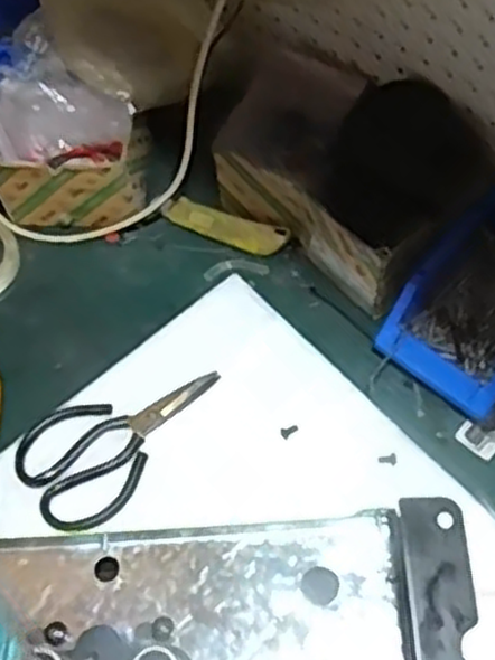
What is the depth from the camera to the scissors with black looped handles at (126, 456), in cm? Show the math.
Opposite edges: (29, 487), (218, 371)
Real size across the line of sight ≈ 19.3 cm
Apparent size = √((218 − 29)² + (487 − 371)²) = 222 px
Focal length ≈ 840 px
Distance = focal length × real size ÷ apparent size = 840 × 19.3 ÷ 222 = 73.0 cm
